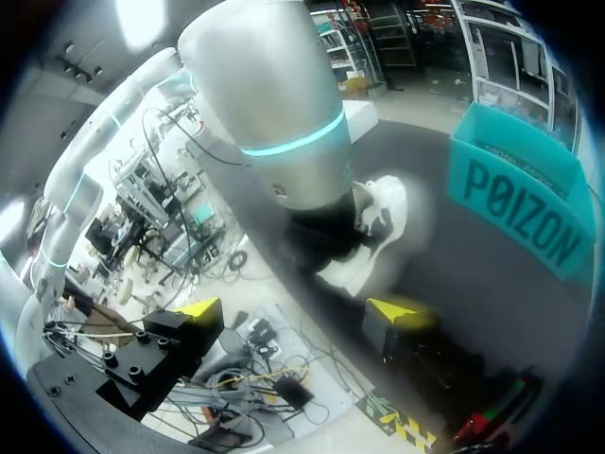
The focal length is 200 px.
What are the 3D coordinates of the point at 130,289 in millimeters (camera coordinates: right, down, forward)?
(-1772, 651, 1521)

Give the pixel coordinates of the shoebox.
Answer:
(520, 199)

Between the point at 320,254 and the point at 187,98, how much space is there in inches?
68.97

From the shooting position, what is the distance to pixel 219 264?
1.759 meters

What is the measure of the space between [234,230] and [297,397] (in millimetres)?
1637

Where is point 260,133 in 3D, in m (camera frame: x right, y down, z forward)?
(-0.024, -0.065, 0.124)

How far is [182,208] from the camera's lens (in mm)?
2247

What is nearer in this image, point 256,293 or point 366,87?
point 256,293

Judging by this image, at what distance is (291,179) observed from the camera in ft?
0.519

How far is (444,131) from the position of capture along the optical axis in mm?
1594

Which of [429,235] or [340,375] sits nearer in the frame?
[429,235]

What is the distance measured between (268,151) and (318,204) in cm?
7.2

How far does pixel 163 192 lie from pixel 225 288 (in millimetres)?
2466

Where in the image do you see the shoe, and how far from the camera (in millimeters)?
[378,227], 331 millimeters

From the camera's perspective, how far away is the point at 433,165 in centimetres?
43.7

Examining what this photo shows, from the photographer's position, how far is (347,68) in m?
2.769

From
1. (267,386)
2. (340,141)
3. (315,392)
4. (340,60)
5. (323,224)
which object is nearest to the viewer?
(340,141)

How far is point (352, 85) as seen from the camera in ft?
8.544

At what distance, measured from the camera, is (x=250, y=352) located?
96.7 cm
